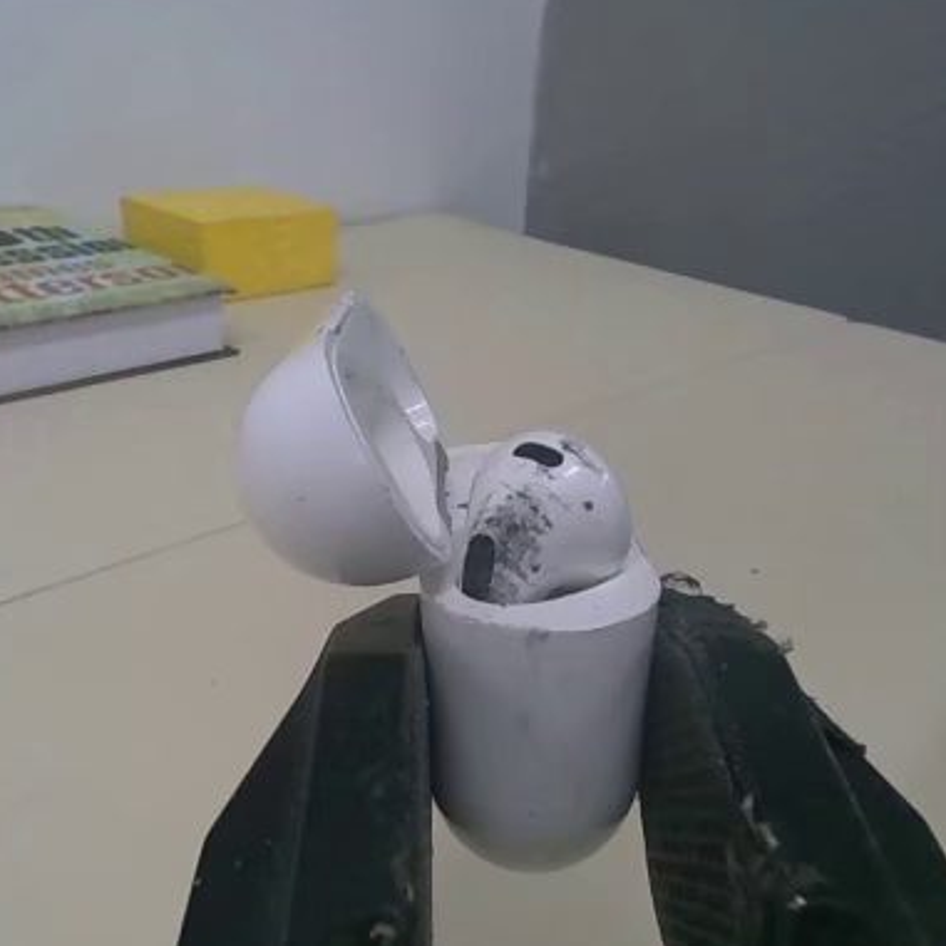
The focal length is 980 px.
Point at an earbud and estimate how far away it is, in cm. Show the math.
Position in the image: (545, 532)
Endpoints: (465, 518), (629, 518)
Apparent span = 629 - 465 = 164 px
Physical span ≈ 1.3 cm
Distance from the camera = focal length * physical span / apparent span = 980 * 1.3 / 164 = 7.8 cm
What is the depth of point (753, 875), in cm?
6.1
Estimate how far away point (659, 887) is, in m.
0.079
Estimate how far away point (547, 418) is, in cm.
44.0
